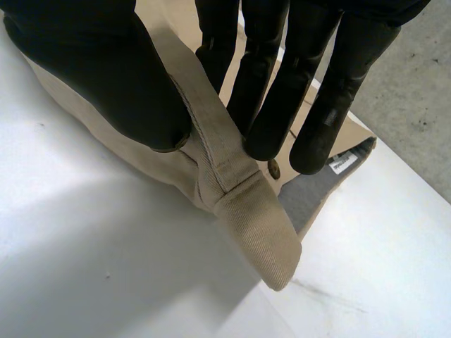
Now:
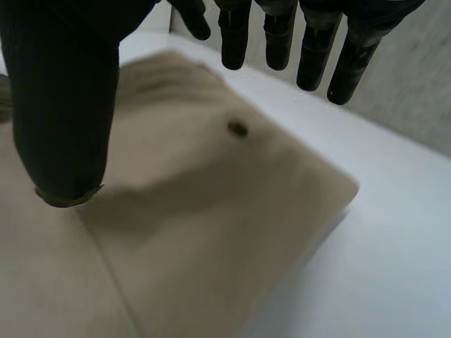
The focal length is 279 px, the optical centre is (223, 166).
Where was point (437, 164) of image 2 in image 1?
[395, 163]
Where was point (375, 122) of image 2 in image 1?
[356, 114]
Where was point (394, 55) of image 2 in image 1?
[393, 58]
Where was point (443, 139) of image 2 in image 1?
[405, 144]
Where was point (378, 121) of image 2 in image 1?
[359, 114]
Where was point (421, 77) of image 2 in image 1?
[407, 85]
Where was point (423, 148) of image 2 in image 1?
[387, 147]
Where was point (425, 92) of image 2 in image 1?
[405, 100]
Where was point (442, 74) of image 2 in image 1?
[424, 89]
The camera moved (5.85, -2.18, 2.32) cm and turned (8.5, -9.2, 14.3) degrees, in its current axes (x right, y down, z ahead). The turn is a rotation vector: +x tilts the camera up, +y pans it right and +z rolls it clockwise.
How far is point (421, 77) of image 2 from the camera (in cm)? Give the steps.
Same point in image 1: (407, 85)
Lens distortion: small
Without the rotation = (407, 85) rotated by (-8.5, 9.2, -14.3) degrees = (444, 70)
Parallax in x = 444 - 421 = 23 px
Pixels from centre = 444 - 223 = 221 px
Depth = (focal length · move right - pixels from centre · move ahead) / parallax = (279 · 5.85 - 221 · 2.32) / 23 = (1632.15 - 512.72) / 23 = 1119.43 / 23 = 48.7 cm
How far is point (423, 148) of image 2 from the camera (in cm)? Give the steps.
Same point in image 1: (387, 147)
Lens distortion: small
Without the rotation = (387, 147) rotated by (-8.5, 9.2, -14.3) degrees = (445, 138)
Parallax in x = 445 - 423 = 22 px
Pixels from centre = 445 - 223 = 222 px
Depth = (focal length · move right - pixels from centre · move ahead) / parallax = (279 · 5.85 - 222 · 2.32) / 22 = (1632.15 - 515.04) / 22 = 1117.11 / 22 = 50.8 cm
